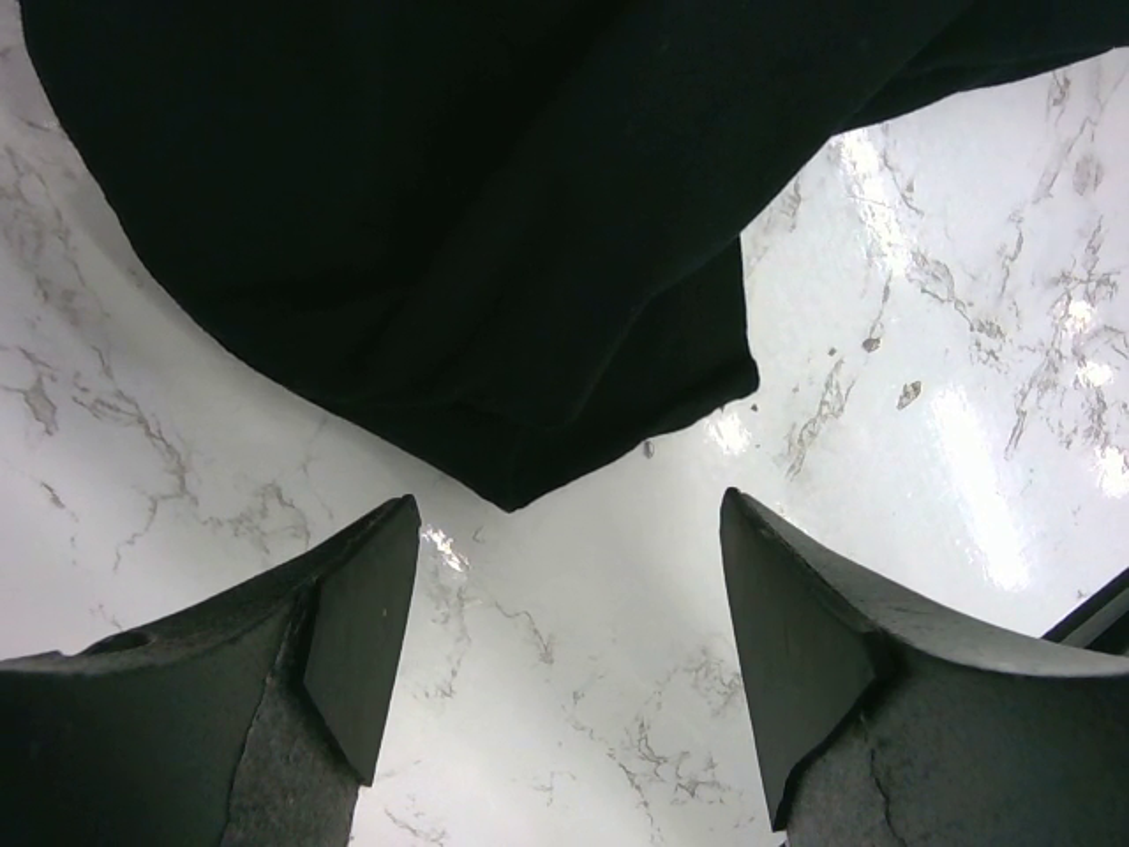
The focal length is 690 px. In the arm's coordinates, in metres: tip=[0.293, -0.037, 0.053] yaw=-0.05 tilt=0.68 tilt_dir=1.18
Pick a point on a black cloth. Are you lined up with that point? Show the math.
Black cloth: pixel (456, 216)
Spot straight below the gripper: (533, 466)
Error right in the picture ≈ -0.017 m
Error up in the picture ≈ 0.063 m
Picture right, in the arm's axes = (cos(yaw), sin(yaw)) = (cos(-0.05), sin(-0.05)) = (0.999, -0.050)
Picture up, in the arm's axes = (-sin(yaw), cos(yaw)) = (0.050, 0.999)
Move = error right × picture right + error up × picture up = -0.017 × (0.999, -0.050) + 0.063 × (0.050, 0.999) = (-0.014, 0.064) m
Target = tip + move = (0.293, -0.037) + (-0.014, 0.064) = (0.279, 0.027) m
Distance to move = √((-0.014)² + 0.064²) = 0.066 m
Lined up (within 0.02 m)? 0.066 ≥ 0.02, so no
